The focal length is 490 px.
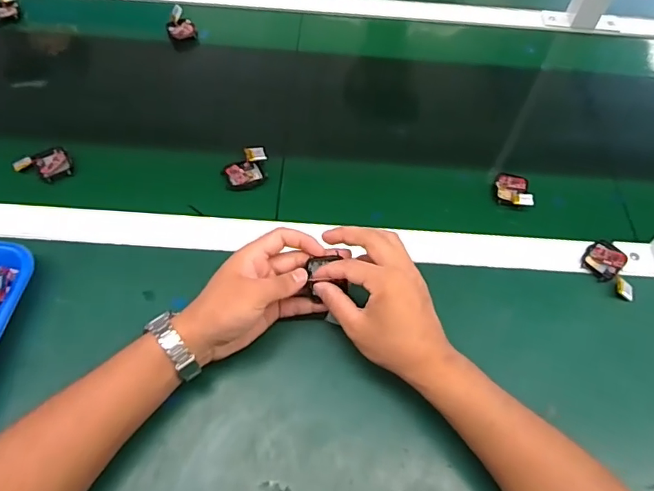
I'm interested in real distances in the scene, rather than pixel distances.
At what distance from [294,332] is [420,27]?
3.128 ft

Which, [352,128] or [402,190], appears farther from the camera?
[352,128]

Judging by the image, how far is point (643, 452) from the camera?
16.74 inches

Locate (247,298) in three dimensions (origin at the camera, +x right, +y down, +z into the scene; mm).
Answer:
(-64, 43, 396)

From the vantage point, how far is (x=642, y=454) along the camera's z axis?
0.423 metres

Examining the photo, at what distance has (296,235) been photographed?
0.437 metres

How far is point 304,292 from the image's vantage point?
1.494 feet

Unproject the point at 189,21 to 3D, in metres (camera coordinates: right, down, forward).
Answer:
(-0.195, -0.317, 0.693)

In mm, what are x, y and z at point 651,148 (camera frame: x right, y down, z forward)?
(507, -151, 746)

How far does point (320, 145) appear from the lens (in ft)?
4.301

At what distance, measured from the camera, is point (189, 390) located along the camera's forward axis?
1.400ft

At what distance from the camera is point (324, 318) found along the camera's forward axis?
0.461 m

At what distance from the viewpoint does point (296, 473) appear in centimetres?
40.3

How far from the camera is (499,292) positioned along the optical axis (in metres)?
0.500

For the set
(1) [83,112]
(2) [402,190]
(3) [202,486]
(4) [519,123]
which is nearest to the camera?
(3) [202,486]

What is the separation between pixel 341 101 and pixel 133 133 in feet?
1.760

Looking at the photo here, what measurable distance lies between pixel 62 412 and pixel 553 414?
405 mm

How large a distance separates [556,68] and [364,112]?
52.4 cm

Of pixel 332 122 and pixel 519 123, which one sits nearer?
pixel 519 123

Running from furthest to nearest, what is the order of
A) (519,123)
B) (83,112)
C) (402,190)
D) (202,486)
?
(83,112)
(519,123)
(402,190)
(202,486)

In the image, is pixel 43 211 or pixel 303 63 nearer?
pixel 43 211

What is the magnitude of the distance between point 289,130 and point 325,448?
104.4cm

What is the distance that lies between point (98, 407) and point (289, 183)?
34.0 centimetres
